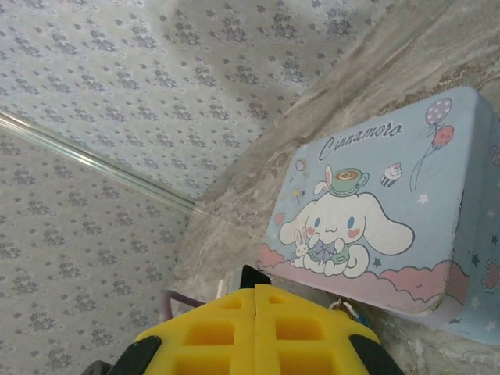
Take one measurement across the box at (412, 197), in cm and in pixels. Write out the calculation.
True span ≈ 12.7 cm
Edges: (377, 305), (447, 92)
Span in pixels = √((447 − 377)² + (305 − 92)²) = 224 px
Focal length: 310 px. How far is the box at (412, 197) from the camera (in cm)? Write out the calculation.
Depth = focal length × true span ÷ span in pixels = 310 × 12.7 ÷ 224 = 17.6 cm
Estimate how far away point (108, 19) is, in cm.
54.8
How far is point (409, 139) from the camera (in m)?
0.18
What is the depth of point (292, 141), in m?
0.52
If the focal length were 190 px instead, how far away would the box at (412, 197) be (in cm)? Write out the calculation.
Depth = focal length × true span ÷ span in pixels = 190 × 12.7 ÷ 224 = 10.8 cm
